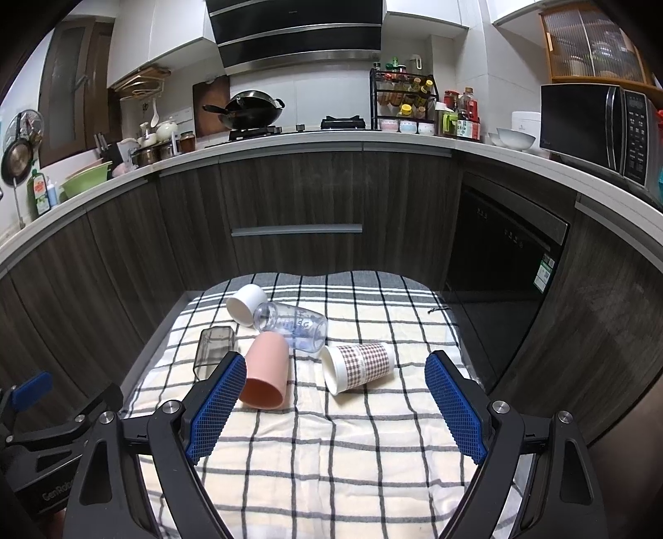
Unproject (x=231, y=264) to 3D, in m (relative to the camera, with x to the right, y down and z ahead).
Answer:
(-0.513, -0.105, 1.182)

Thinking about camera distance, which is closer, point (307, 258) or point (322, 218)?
point (322, 218)

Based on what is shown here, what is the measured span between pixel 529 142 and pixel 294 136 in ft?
2.79

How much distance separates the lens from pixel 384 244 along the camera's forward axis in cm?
108.9

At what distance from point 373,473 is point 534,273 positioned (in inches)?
22.03

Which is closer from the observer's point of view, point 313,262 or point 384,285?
point 384,285

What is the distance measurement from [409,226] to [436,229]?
0.13 meters

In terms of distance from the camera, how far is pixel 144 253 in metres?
0.93

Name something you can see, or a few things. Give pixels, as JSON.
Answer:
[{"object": "microwave", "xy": [600, 124]}]

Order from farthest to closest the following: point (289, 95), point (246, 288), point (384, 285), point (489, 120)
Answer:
1. point (289, 95)
2. point (489, 120)
3. point (384, 285)
4. point (246, 288)

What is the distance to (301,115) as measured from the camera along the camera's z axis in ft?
4.09

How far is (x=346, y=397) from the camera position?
0.35m

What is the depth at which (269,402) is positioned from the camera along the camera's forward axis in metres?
0.33

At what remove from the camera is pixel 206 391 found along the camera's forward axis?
78 millimetres

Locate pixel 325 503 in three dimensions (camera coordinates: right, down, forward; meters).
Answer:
(-0.011, 0.252, 0.216)

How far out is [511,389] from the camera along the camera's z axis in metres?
0.54

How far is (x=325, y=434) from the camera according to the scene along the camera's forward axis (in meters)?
0.30

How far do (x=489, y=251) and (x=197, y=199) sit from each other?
1.20m
